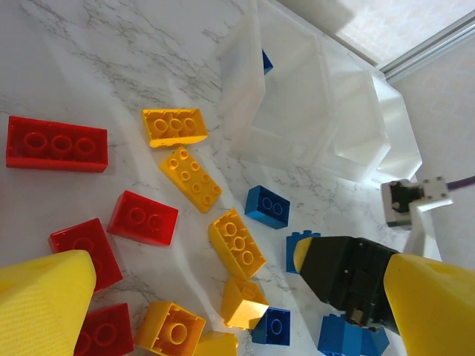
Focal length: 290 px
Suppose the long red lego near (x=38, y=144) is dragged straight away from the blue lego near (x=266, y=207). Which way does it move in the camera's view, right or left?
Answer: left
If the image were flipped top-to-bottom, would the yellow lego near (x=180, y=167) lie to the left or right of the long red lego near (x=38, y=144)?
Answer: right
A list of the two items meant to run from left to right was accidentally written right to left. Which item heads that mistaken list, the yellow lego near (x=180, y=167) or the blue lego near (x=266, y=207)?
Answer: the blue lego
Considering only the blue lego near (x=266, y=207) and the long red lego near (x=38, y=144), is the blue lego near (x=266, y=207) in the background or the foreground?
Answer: the background
